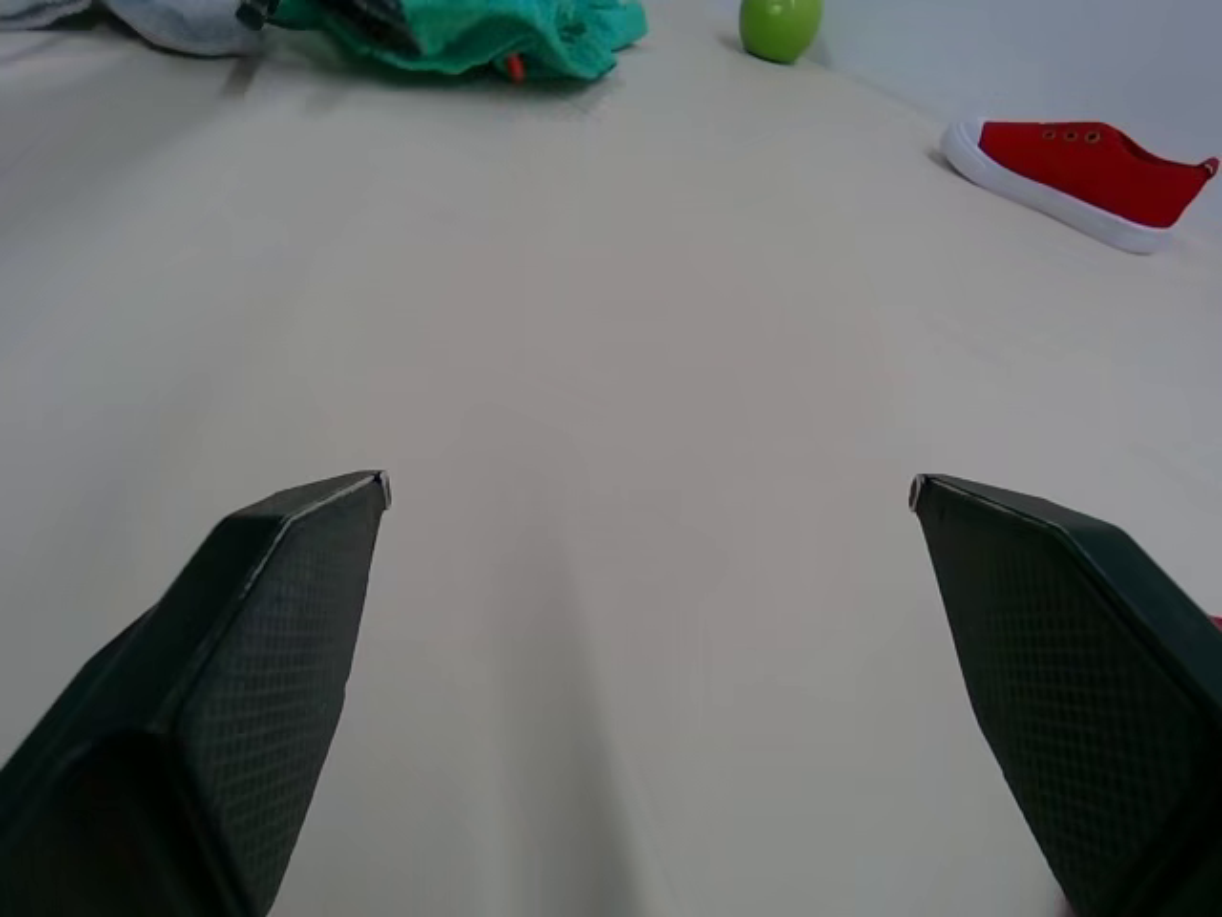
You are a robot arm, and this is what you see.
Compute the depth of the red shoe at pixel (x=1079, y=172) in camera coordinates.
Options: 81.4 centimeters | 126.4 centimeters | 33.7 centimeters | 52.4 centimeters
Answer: 52.4 centimeters
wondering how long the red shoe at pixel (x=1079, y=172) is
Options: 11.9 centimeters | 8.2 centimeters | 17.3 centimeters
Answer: 17.3 centimeters
